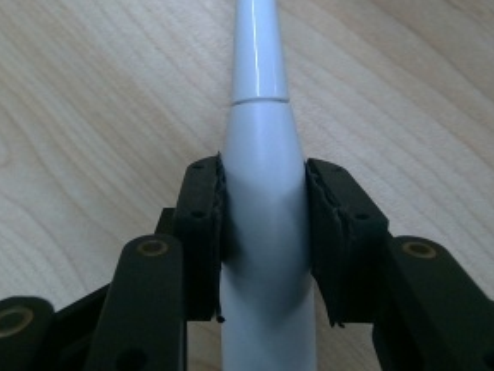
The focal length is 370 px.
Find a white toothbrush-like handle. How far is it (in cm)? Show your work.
Location: (265, 191)
Opposite edges: (224, 166), (305, 163)
Apparent size = √((305 - 224)² + (166 - 163)²) = 81 px
Physical size ≈ 1.9 cm
Depth = focal length × physical size / apparent size = 370 × 1.9 / 81 = 8.7 cm
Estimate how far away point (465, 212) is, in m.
0.11
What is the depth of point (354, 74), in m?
0.11
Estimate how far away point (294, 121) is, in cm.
11.1
